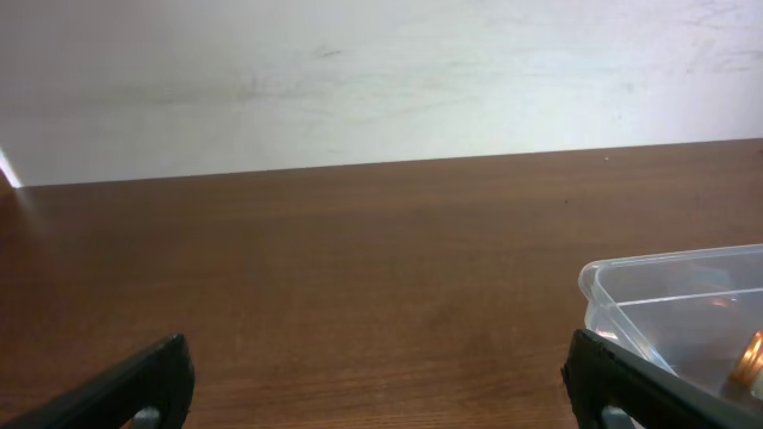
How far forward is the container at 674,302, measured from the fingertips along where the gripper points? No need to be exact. 14 cm along the approach axis.
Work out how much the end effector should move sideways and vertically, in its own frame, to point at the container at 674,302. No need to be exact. Move the gripper 20 cm to the right and 9 cm down.
